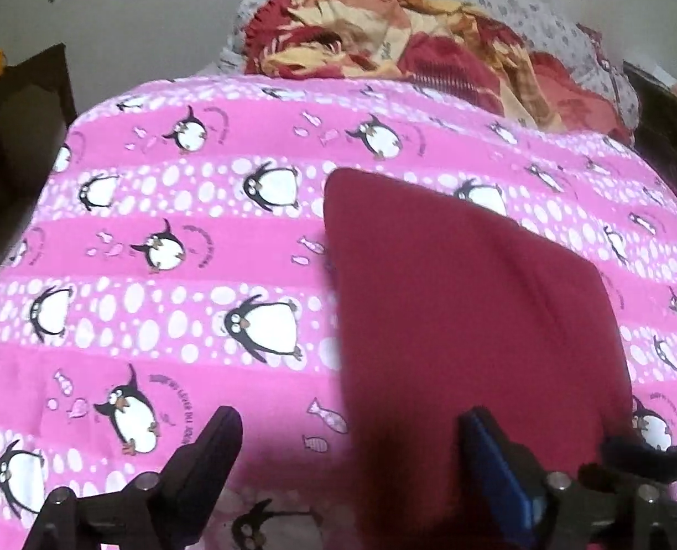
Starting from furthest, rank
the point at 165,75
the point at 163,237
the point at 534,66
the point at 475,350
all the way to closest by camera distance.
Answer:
1. the point at 165,75
2. the point at 534,66
3. the point at 163,237
4. the point at 475,350

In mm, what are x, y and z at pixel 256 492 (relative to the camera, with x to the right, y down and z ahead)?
(-46, 114, 150)

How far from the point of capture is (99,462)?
0.478 ft

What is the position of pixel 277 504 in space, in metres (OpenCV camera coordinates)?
(-0.034, 0.119, 0.147)

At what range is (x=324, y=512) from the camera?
14.6 centimetres

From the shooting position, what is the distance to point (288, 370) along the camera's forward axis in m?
0.203

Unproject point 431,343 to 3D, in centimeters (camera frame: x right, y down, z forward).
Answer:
(4.2, 3.0, 14.6)

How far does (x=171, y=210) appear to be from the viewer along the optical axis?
11.20 inches

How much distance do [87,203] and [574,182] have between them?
552 millimetres

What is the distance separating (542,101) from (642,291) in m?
0.675

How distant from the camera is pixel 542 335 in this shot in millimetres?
160

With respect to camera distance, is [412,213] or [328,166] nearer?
[412,213]

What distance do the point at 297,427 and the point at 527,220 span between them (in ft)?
0.873

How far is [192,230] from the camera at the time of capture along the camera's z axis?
27.6 cm

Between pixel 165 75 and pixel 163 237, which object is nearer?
pixel 163 237

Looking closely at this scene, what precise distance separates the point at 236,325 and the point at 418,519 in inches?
6.50

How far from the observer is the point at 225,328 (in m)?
0.218

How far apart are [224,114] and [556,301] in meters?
0.335

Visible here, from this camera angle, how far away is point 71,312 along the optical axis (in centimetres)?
20.9

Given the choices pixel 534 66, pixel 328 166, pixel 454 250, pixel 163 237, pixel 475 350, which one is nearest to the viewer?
pixel 475 350

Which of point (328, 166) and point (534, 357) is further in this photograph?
point (328, 166)

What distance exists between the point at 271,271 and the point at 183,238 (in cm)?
8.7

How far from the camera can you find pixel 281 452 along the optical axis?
167mm
